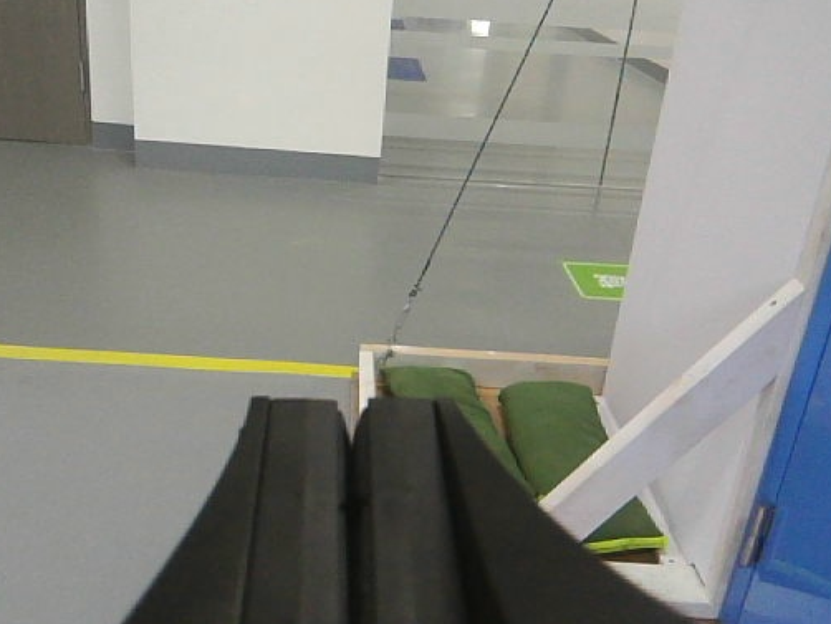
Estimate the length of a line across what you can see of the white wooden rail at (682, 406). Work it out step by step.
Real size ≈ 8.3 cm
Edges: (667, 389), (706, 434)
Size in the image = √((706 - 667)² + (434 - 389)²) = 60 px
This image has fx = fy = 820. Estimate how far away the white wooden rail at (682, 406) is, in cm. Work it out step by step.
Depth = focal length · real size / size in the image = 820 · 8.3 / 60 = 113.4 cm
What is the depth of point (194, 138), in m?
3.179
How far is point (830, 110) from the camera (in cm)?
101.0
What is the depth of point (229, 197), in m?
2.957
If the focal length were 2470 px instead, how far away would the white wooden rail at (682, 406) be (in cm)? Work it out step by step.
Depth = focal length · real size / size in the image = 2470 · 8.3 / 60 = 341.7 cm
